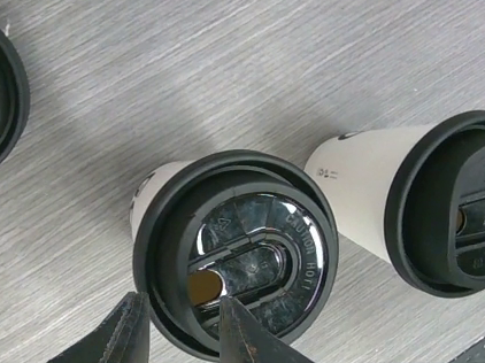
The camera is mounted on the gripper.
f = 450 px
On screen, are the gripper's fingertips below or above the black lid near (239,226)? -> Below.
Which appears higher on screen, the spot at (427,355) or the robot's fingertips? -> The robot's fingertips.
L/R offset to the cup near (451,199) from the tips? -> 11.5 cm to the right.
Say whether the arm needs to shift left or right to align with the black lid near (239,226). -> Right.
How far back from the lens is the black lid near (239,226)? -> 16.7 cm.
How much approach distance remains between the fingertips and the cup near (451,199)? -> 5.6 cm.
